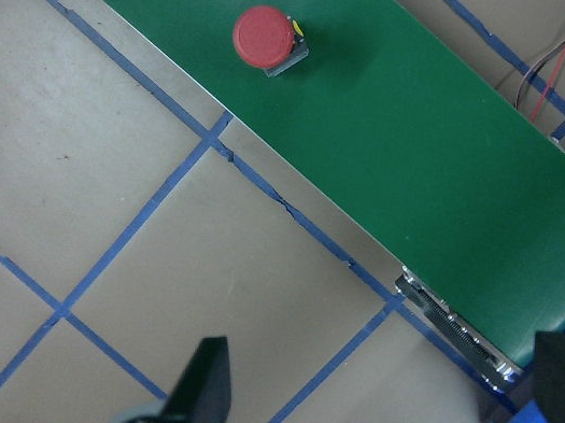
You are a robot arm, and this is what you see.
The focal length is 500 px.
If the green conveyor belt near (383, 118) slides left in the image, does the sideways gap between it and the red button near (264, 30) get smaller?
Yes

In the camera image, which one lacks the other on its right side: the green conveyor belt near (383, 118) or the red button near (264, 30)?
The green conveyor belt

